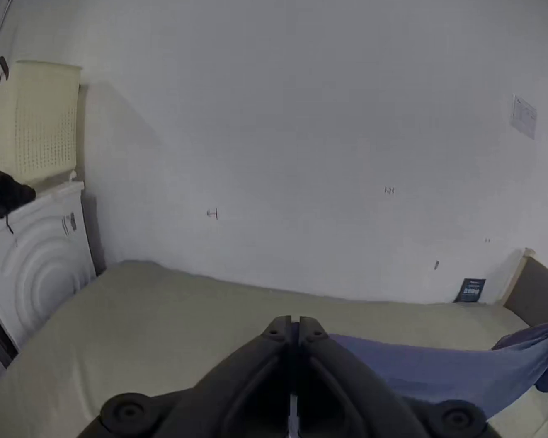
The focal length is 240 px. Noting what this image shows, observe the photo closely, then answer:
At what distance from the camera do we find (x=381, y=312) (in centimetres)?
83.4

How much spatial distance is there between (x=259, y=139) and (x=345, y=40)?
0.468 meters

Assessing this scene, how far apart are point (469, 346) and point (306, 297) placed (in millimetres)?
712

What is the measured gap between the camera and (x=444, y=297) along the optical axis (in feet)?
2.994

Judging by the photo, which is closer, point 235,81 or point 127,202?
point 235,81

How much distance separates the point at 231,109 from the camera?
755 millimetres

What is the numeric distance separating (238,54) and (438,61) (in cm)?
73.4

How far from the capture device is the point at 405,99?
2.197 ft

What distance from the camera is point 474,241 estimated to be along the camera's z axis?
0.808 meters

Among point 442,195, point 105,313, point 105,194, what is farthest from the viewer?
point 105,194

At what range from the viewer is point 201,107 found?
76.1 centimetres

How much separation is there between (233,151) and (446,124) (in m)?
0.803

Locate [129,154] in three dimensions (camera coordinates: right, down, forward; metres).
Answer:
(-0.608, -0.265, 0.845)

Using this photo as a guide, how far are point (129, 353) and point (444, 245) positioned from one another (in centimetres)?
122.0

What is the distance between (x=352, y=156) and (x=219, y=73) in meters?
0.552

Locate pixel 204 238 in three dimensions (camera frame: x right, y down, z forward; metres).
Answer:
(-0.280, 0.076, 0.928)

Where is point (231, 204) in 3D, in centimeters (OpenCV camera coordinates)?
(-15.7, -5.3, 86.9)

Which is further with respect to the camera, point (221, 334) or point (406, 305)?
point (406, 305)

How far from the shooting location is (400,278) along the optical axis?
0.898 m

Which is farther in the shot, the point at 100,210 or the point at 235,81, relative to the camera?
the point at 100,210

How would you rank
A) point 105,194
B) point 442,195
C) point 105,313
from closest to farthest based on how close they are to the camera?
point 105,313
point 442,195
point 105,194

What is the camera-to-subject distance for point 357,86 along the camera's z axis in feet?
2.232

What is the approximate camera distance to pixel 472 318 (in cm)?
76.7
